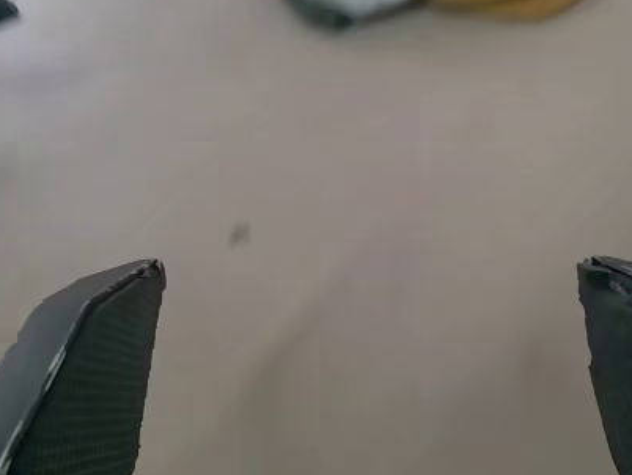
Does pixel [231, 238] sit beyond the 0.5 metres mark from the camera?
(A) No (B) Yes
-> (A)
i need the depth for pixel [137, 349]
(A) 0.182 metres (B) 0.088 metres
-> (B)
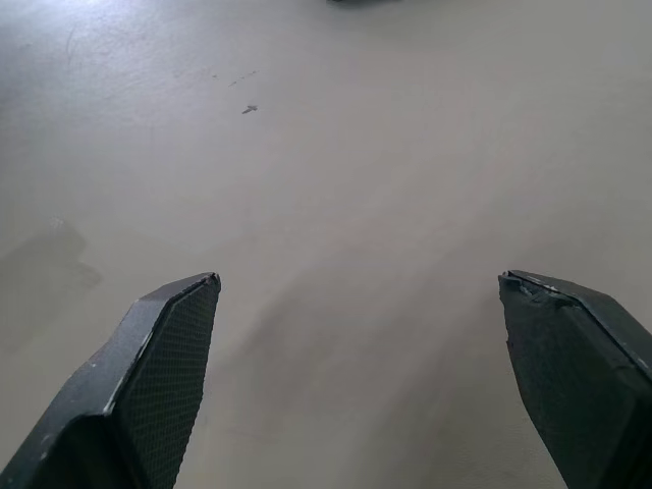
Does pixel [350, 386] sit beyond the 0.2 metres mark from the camera?
(A) No (B) Yes
-> (A)
i need the depth for pixel [328, 265]
(A) 0.876 metres (B) 0.261 metres (C) 0.142 metres (D) 0.478 metres
-> (C)
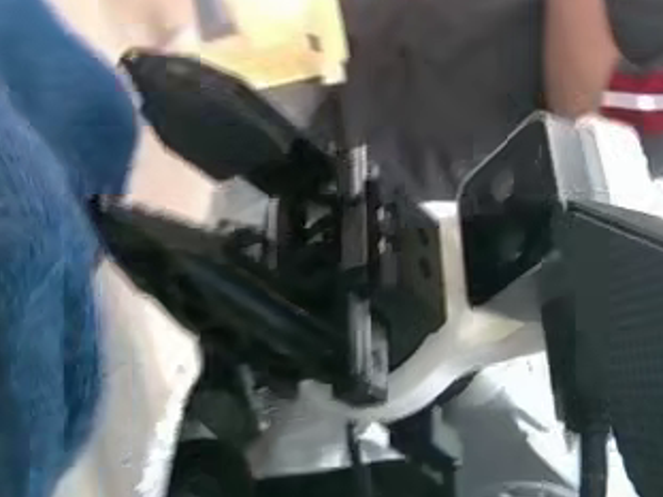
Does pixel [521, 94] sit beyond the 0.4 metres mark from the camera?
(A) No (B) Yes
-> (B)
i need the depth for pixel [397, 297]
(A) 0.222 metres (B) 0.108 metres (C) 0.457 metres (D) 0.053 metres
-> (A)
